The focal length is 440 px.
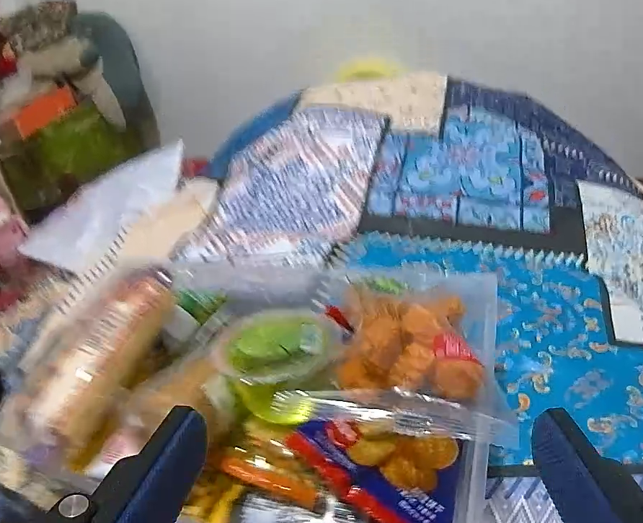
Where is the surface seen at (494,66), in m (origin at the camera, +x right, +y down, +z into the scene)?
(0.492, -0.587, 1.153)

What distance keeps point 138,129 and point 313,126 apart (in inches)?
53.43

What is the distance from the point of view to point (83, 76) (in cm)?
139.5

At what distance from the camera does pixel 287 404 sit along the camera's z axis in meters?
0.18

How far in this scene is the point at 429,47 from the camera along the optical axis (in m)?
1.19

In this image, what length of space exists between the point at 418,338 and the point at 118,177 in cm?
99.9

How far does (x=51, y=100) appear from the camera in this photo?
1.32 metres

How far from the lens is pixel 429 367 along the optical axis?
0.16 m

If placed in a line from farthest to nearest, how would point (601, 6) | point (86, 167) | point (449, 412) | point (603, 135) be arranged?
point (86, 167) > point (603, 135) > point (601, 6) > point (449, 412)

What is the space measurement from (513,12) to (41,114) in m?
1.54

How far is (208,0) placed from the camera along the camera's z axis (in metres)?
1.31

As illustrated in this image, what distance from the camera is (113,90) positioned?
145.4cm

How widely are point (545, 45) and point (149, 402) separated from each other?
1.32 m

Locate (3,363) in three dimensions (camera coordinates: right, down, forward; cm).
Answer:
(-38.7, 11.0, 42.7)

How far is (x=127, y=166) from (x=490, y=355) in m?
1.02

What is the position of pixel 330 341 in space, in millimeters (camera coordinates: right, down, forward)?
(4, 34, 189)

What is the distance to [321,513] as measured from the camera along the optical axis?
0.577 feet

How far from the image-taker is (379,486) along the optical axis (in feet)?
0.55

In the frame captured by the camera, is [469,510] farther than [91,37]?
No

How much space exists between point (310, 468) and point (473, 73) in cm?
129.1

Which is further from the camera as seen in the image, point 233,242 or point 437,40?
point 437,40

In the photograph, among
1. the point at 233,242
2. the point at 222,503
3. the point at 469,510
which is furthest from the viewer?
the point at 233,242

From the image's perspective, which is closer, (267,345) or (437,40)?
(267,345)
